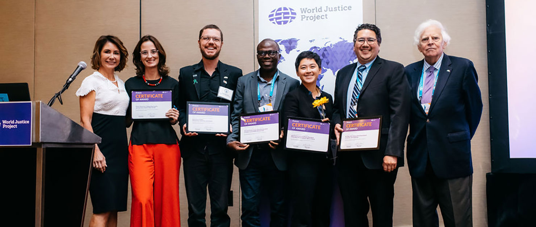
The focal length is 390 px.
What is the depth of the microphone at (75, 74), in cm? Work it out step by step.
Edge pixels: (86, 62), (65, 83)
Real span across the line of sight ≈ 18.1 cm
Span in pixels = √((86 - 65)² + (83 - 62)²) = 30 px
Depth = focal length × real span / span in pixels = 390 × 18.1 / 30 = 235.3 cm
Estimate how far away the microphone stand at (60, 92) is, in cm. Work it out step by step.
Edge pixels: (73, 79), (50, 106)
Real span across the line of sight ≈ 22.5 cm
Span in pixels = √((73 - 50)² + (106 - 79)²) = 35 px
Depth = focal length × real span / span in pixels = 390 × 22.5 / 35 = 250.7 cm
